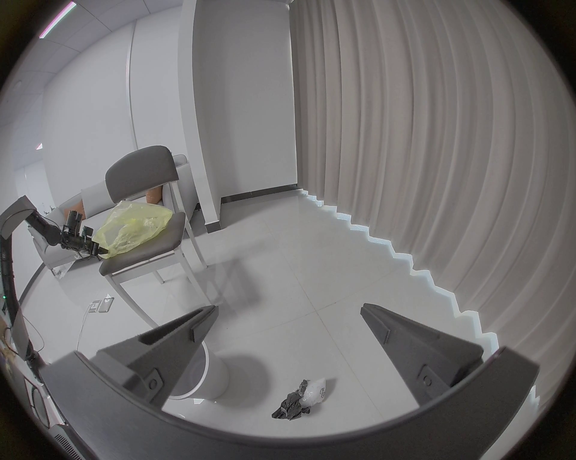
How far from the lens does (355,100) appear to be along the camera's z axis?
0.917 metres

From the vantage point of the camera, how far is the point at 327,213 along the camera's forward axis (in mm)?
1585

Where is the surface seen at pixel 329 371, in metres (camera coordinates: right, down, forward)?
(0.156, 0.532, 0.452)

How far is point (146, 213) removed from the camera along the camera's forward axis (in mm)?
464

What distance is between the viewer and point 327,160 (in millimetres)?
1412

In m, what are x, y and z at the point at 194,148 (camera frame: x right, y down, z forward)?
(-0.727, -0.643, 1.016)

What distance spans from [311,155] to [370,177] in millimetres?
856

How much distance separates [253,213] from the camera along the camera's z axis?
169.0 cm

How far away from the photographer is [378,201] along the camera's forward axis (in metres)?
1.001

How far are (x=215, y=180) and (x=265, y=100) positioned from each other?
3.833 feet

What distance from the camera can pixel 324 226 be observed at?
1.361 m

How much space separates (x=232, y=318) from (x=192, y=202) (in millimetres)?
1445

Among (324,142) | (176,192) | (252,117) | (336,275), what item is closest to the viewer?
(176,192)

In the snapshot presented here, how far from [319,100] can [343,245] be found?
137.6 cm

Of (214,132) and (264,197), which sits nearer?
(214,132)

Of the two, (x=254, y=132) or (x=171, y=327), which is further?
(x=254, y=132)

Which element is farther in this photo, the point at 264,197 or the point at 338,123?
the point at 264,197

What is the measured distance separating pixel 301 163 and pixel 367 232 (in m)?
1.304

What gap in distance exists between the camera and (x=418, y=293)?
0.682m

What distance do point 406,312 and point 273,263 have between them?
2.678 feet

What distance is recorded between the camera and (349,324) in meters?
0.614

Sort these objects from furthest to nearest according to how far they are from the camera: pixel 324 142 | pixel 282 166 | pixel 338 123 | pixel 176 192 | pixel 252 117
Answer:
pixel 282 166, pixel 252 117, pixel 324 142, pixel 338 123, pixel 176 192

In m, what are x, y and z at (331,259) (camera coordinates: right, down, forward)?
(0.286, 0.186, 1.001)
